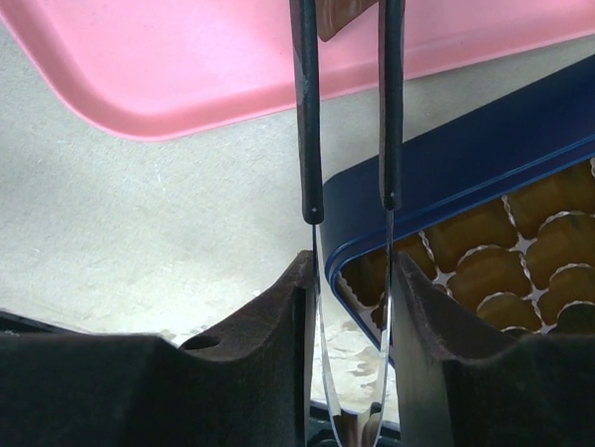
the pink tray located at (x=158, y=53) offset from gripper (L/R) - left 8 centimetres
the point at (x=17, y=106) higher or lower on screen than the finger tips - higher
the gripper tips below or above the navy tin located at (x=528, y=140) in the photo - below
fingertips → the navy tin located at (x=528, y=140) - 10 centimetres
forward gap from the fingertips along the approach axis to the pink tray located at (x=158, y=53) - 8 centimetres
